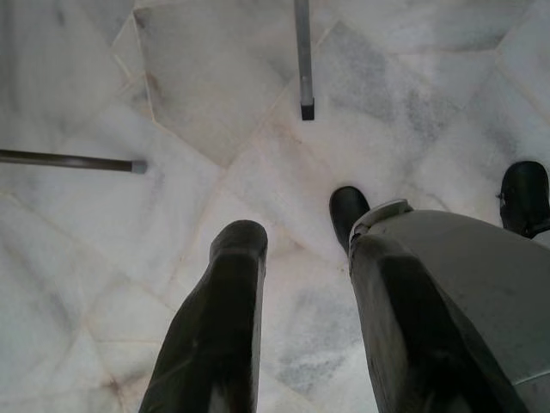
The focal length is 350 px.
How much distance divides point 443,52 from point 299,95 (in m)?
0.259

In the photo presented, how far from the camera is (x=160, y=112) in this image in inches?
26.11

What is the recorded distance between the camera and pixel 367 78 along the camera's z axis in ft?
2.018

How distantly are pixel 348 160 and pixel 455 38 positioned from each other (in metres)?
0.276

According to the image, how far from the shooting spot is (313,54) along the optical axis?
62.1 centimetres

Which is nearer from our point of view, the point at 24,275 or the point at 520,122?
the point at 520,122

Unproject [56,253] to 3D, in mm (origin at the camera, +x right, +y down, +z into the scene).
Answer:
(-455, 91, 719)

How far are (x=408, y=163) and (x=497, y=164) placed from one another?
15.0 centimetres

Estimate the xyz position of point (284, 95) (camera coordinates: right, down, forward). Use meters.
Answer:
(0.014, -0.204, 0.632)

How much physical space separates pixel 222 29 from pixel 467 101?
17.90 inches

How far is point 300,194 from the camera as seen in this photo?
645 millimetres

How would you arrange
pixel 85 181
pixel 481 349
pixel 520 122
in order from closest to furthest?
pixel 481 349 → pixel 520 122 → pixel 85 181

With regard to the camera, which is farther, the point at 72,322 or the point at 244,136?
the point at 72,322

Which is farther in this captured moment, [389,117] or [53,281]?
[53,281]

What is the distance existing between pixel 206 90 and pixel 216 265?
24.64 inches

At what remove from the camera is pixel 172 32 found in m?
0.649

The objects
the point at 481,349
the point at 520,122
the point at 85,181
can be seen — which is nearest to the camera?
the point at 481,349

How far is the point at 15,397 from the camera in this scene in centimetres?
77.0

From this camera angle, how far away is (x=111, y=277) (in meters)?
0.709

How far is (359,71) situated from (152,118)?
1.288 feet

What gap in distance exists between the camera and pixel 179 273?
0.690 meters

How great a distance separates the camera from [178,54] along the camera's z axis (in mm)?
650

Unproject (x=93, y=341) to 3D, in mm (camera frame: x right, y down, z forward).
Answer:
(-384, 276, 731)
